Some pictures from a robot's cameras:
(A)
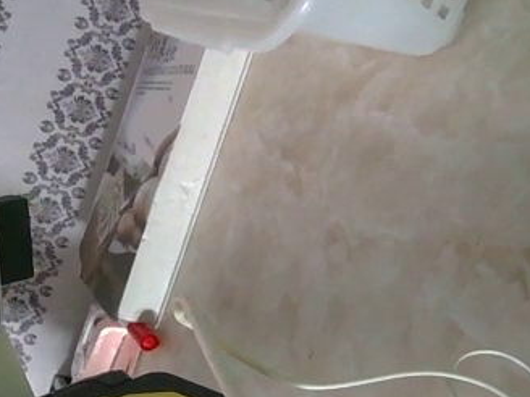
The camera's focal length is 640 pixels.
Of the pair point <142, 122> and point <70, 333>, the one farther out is point <70, 333>.
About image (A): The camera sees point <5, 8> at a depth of 0.660m.
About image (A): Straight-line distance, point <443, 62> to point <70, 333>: 0.565m.
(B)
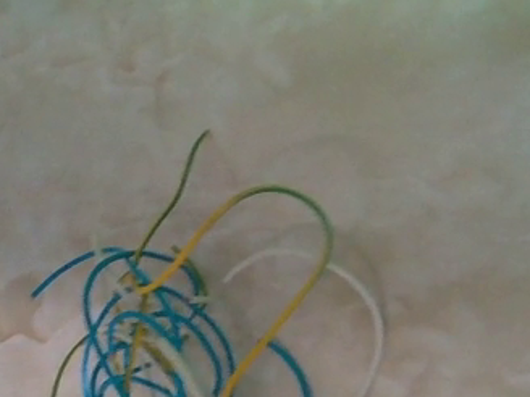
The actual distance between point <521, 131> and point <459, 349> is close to 0.058m.
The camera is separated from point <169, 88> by 0.232m.
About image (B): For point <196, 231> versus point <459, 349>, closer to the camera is point <459, 349>.
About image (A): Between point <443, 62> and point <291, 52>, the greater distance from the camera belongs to point <291, 52>.
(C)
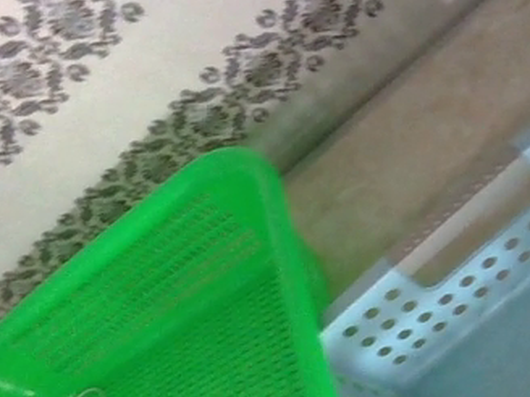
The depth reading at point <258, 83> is 0.501m.
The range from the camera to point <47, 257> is 0.562m.
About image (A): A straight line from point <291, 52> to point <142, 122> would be 0.182m long.
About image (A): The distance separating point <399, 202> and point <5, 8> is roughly 0.514m.
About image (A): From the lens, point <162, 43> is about 0.616m away.
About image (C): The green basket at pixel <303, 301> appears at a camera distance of 0.325m.
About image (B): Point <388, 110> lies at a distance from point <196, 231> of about 0.075m.
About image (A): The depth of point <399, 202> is 0.328m.
